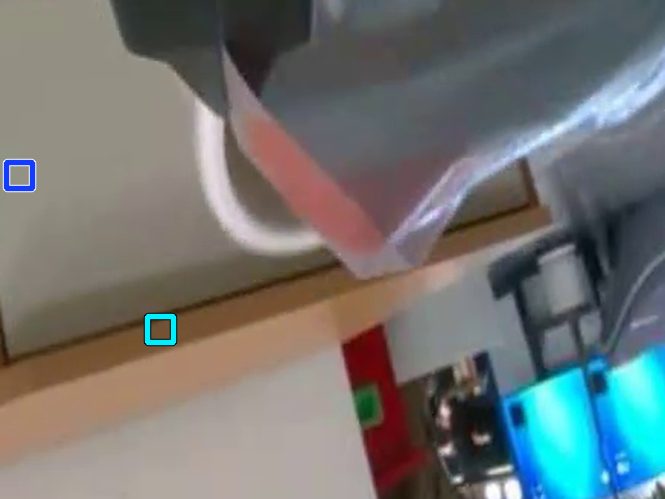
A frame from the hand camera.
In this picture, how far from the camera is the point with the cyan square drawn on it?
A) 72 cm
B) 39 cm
B
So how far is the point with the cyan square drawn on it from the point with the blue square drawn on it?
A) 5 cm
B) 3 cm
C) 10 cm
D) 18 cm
C
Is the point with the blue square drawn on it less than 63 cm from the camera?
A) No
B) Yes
B
